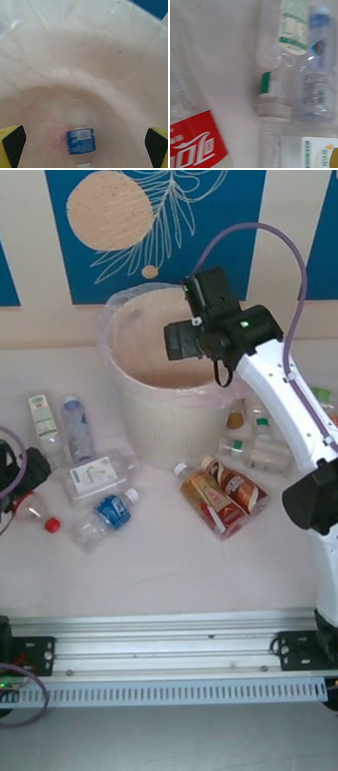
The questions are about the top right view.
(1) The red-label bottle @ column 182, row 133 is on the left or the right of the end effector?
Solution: left
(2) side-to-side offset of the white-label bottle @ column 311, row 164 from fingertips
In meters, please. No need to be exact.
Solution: 0.07 to the right
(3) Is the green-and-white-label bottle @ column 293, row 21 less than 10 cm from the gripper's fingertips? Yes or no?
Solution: no
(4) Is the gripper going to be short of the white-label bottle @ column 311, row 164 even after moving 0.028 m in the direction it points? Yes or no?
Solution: yes
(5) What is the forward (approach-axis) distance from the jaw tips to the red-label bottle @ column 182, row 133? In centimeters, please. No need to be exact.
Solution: 4
